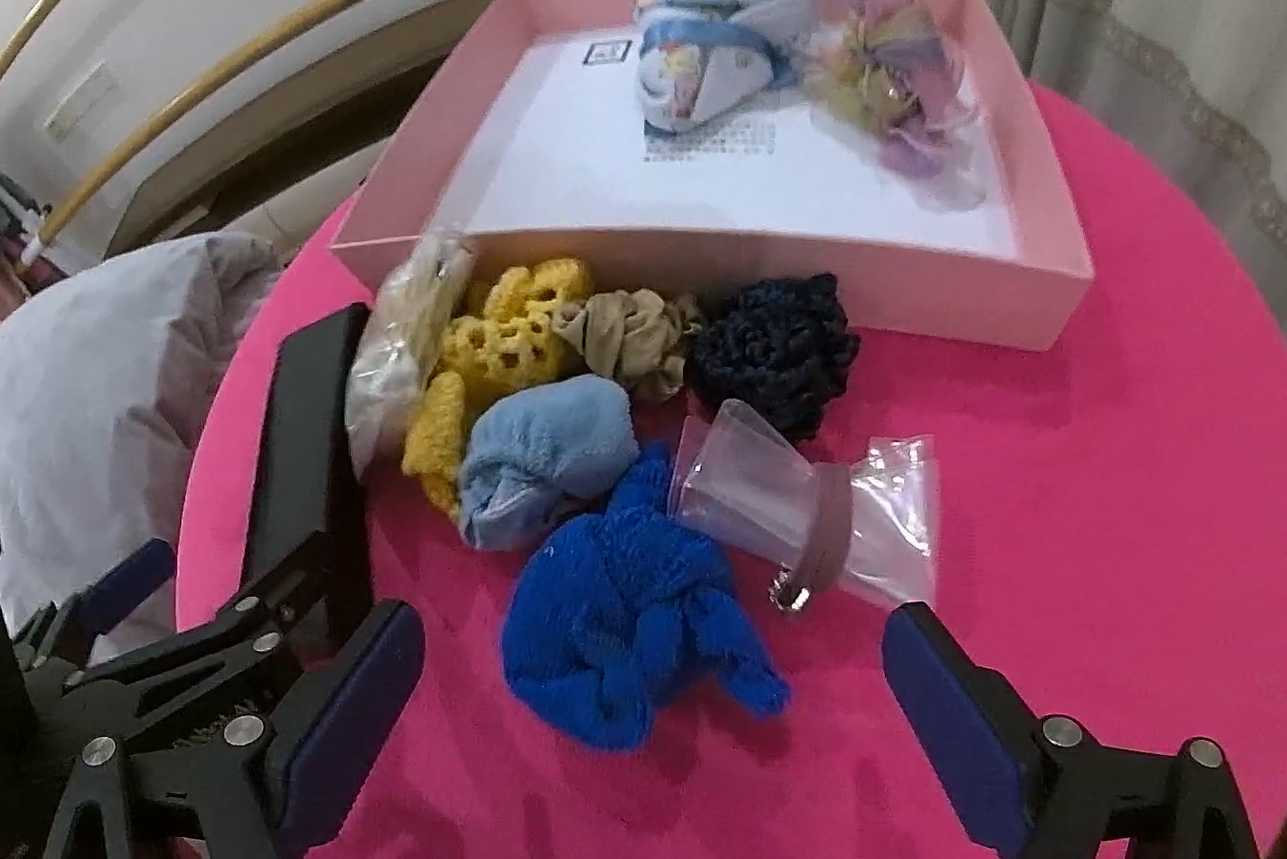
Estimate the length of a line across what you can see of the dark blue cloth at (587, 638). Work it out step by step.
Actual size ≈ 6.4 cm
Edge pixels: (504, 679), (731, 570)
Size in the image = √((731 - 504)² + (679 - 570)²) = 252 px
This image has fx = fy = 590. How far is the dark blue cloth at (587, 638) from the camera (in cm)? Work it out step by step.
Depth = focal length · actual size / size in the image = 590 · 6.4 / 252 = 15.0 cm
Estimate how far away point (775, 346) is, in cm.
16.9
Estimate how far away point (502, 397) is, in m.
0.19
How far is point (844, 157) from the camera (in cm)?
23.0
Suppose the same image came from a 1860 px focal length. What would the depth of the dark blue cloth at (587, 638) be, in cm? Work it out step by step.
Depth = focal length · actual size / size in the image = 1860 · 6.4 / 252 = 47.2 cm
